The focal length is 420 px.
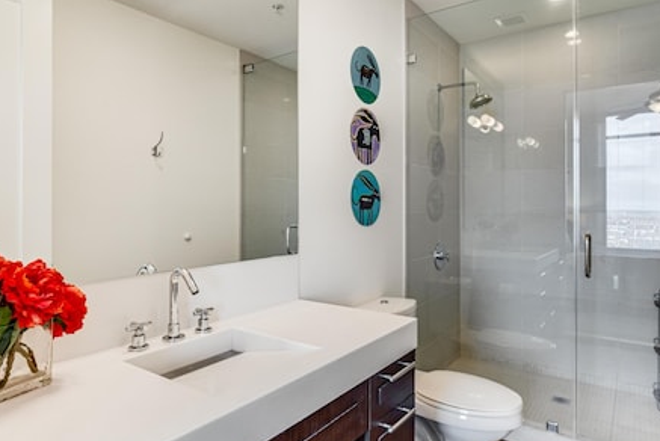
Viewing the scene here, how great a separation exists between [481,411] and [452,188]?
1.64 metres

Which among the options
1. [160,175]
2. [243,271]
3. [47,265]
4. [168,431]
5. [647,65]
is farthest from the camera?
[647,65]

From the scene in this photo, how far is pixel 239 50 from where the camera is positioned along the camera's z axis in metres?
1.56

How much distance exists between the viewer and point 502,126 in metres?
2.89

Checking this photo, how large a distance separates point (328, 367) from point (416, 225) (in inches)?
67.9

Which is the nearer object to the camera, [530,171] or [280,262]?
[280,262]

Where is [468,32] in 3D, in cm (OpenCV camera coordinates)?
(101, -136, 288)

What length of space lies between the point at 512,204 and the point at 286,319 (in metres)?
2.05

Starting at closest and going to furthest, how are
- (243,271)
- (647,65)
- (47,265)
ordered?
(47,265) < (243,271) < (647,65)

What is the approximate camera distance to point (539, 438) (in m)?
2.25

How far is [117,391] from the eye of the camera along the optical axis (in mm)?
961

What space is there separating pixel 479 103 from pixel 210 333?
8.12 feet

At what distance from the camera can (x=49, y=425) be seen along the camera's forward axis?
0.82m

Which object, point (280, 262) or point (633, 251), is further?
point (633, 251)

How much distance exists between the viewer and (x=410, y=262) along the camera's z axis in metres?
2.63

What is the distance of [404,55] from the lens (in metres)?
2.59

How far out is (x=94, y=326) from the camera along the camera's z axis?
1.20m

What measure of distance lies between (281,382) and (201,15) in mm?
1224

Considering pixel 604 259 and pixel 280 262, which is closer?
pixel 280 262

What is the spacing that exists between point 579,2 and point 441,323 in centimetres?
227

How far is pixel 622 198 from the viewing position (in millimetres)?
2535

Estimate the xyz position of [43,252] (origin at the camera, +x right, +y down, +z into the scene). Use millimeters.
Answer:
(-713, 78, 1086)

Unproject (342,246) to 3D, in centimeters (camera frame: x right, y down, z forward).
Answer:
(7, 13, 206)
